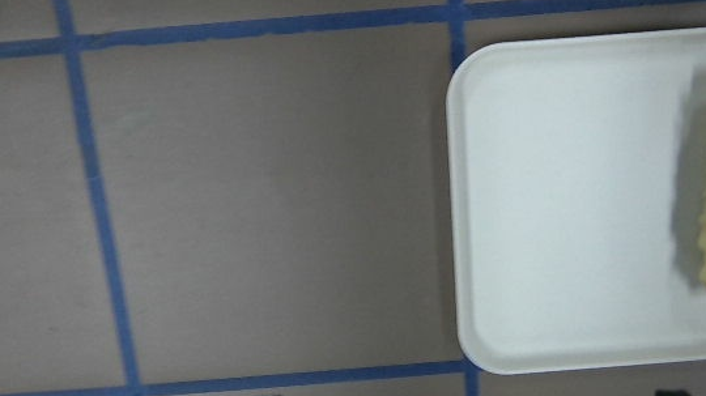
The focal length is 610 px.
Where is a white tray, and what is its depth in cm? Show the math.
Pixel: (582, 135)
Edges: (637, 34), (660, 361)
Apparent span = √((660 − 637)² + (361 − 34)²) = 328 px
Actual span ≈ 22.6 cm
Distance = focal length × actual span / apparent span = 610 × 22.6 / 328 = 42.0 cm
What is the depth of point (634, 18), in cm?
37.5
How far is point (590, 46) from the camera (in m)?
0.38
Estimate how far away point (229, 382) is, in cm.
43.1
